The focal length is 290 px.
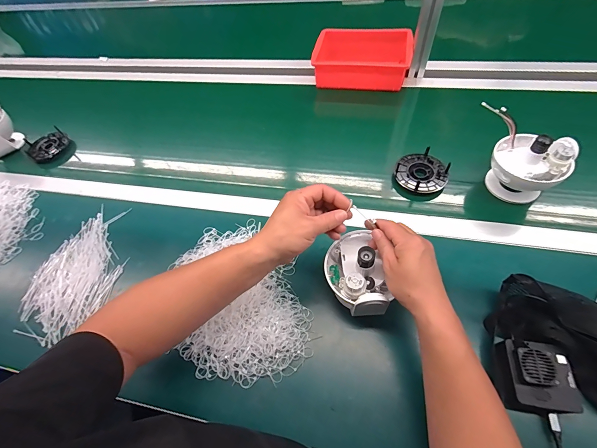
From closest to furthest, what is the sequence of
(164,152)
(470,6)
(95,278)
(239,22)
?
(95,278) < (164,152) < (470,6) < (239,22)

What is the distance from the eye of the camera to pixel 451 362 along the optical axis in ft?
0.99

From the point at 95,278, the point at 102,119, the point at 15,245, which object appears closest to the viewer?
the point at 95,278

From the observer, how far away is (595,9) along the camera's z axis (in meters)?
1.02

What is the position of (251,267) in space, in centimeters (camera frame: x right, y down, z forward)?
(-5.9, 5.5, 36.6)

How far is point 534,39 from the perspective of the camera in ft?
3.86

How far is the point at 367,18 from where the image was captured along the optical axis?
1.14 metres

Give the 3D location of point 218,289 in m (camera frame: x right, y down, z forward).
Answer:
(-0.099, 0.081, 0.364)

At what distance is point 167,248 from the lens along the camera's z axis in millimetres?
570

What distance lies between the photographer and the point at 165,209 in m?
0.62

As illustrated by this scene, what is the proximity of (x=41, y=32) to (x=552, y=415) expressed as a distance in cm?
255.9

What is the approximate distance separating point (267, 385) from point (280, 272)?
0.570ft

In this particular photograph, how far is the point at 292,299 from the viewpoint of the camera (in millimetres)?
479

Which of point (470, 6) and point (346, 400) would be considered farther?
point (470, 6)

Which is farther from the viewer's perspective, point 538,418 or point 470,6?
point 470,6

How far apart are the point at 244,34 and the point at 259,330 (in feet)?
5.13

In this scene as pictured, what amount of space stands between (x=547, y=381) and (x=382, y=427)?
0.21 metres

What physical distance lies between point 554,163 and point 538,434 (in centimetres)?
40.1

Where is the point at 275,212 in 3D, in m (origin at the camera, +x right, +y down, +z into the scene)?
(-0.030, -0.015, 0.379)

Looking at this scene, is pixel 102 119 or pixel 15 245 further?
pixel 102 119

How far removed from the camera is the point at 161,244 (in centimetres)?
57.5

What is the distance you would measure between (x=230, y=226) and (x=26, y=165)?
62.8cm

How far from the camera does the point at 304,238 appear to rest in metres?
0.36
